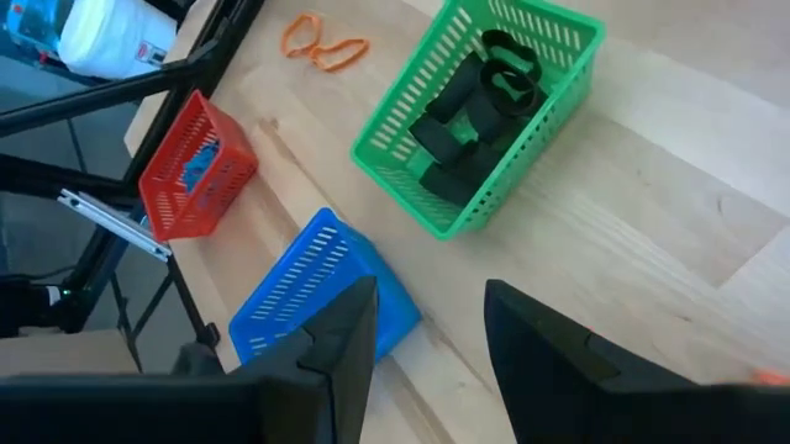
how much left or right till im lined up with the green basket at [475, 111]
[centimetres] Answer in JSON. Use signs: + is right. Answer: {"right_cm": 4.3}
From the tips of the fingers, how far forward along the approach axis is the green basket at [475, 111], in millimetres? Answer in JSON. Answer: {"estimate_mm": 184}
